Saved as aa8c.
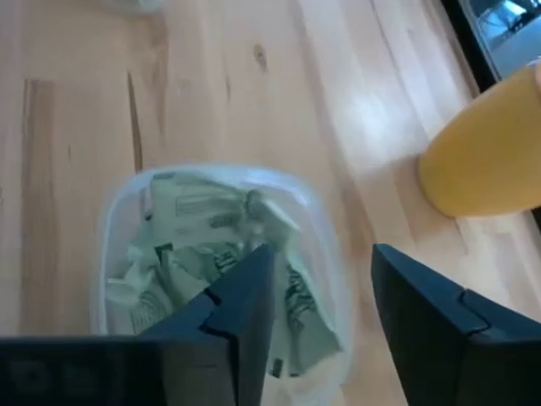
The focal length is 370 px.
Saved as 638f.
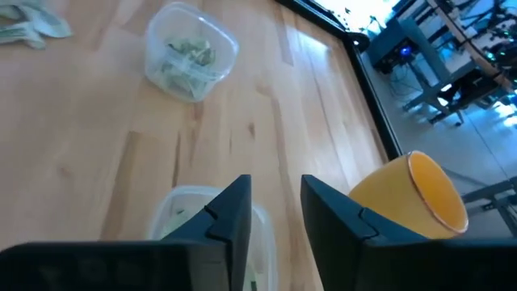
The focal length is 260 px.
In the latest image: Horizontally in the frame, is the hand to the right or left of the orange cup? Left
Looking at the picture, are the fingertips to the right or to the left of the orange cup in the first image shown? Left
